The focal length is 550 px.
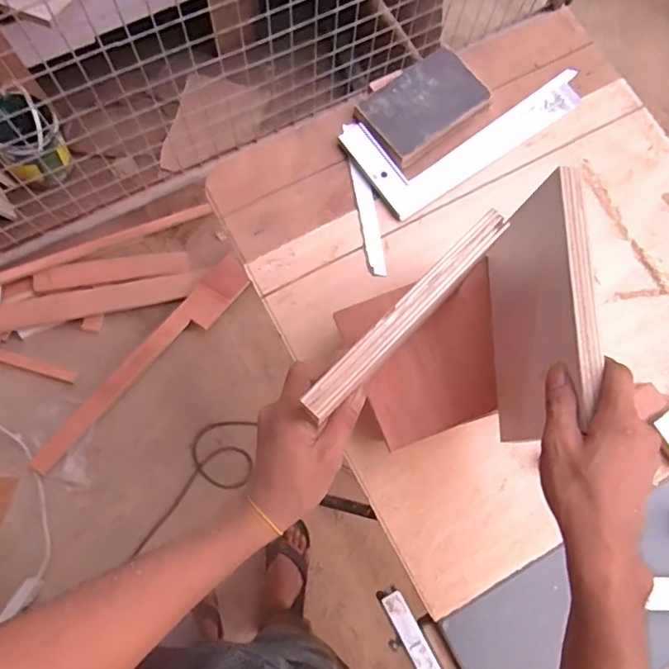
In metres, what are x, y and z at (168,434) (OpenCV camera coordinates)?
(-0.429, 0.257, 1.408)

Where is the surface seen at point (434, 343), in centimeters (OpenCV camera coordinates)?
(10.2, 0.9, 55.7)

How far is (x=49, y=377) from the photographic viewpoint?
134.4 cm

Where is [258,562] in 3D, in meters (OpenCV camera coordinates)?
(-0.170, 0.509, 1.216)

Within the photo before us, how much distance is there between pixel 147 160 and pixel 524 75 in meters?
0.909

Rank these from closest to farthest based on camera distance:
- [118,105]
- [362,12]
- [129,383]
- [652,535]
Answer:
[652,535] < [118,105] < [362,12] < [129,383]

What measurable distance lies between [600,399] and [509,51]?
0.541 m

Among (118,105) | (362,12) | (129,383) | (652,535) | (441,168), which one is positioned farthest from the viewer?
(129,383)

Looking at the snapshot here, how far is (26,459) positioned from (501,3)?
1.626 m

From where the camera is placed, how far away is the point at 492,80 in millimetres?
719

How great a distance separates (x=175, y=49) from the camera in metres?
1.031

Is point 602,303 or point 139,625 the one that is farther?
point 602,303

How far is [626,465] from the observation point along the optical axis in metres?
0.358

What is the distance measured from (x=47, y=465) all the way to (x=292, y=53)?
3.547 feet

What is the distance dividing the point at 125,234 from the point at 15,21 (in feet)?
2.078

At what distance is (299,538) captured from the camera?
1.264m

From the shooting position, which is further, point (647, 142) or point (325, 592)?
point (325, 592)

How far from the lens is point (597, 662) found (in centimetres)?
34.1

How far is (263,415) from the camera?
1.487 feet

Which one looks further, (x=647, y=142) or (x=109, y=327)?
(x=109, y=327)

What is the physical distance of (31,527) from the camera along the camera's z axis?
1.186 meters

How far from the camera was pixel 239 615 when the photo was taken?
1.181m

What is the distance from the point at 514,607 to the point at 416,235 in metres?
0.426
